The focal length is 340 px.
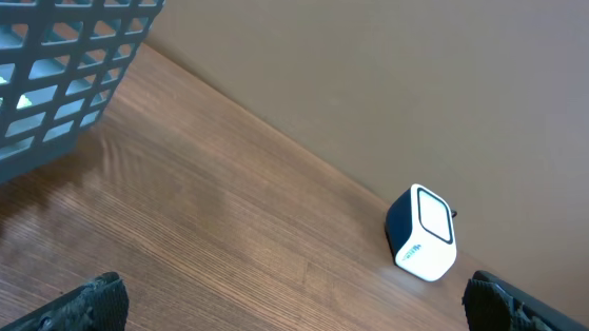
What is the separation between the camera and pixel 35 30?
0.577 ft

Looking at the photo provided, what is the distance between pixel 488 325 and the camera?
3.30 inches

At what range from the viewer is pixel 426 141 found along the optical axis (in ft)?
1.970

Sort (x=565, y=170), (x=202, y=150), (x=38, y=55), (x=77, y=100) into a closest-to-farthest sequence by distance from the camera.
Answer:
(x=38, y=55)
(x=77, y=100)
(x=202, y=150)
(x=565, y=170)

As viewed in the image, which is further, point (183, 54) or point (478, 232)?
point (478, 232)

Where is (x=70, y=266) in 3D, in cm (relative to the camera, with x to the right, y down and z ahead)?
(-15.7, 7.0, 23.8)

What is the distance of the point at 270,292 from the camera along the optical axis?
12.72 inches

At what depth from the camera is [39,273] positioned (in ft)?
0.733

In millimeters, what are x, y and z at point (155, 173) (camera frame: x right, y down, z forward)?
(-144, 8, 356)

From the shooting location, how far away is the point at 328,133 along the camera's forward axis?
24.35 inches

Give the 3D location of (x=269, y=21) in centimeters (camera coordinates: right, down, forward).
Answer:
(-4.0, -22.9, 54.7)

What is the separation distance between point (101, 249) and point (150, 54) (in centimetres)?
39.3

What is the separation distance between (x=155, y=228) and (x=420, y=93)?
0.458 metres

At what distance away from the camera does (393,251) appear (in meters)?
0.508

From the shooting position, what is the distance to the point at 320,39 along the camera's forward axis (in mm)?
548

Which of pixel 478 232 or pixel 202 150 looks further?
pixel 478 232

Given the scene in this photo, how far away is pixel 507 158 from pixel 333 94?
32.7cm

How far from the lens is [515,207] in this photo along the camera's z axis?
0.634 meters

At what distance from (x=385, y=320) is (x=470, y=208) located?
361 millimetres

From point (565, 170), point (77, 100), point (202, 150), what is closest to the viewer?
point (77, 100)

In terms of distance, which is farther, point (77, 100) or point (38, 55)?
point (77, 100)

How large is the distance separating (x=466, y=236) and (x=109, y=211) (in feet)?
2.109

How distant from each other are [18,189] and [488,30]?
60.4 centimetres
